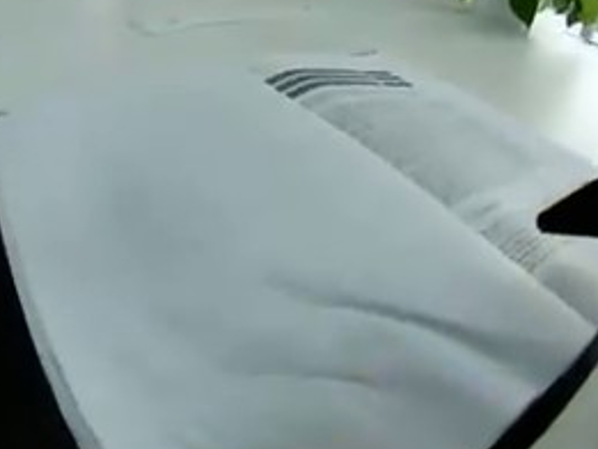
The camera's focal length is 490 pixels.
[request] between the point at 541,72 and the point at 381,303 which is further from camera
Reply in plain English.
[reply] The point at 541,72, by depth.
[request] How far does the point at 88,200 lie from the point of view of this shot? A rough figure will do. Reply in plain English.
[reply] 21 centimeters from the camera.
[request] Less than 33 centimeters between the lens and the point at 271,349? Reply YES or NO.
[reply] YES.
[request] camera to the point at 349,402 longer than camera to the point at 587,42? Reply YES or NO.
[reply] NO.
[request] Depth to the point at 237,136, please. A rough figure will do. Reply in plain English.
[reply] The point at 237,136 sits about 26 centimeters away.
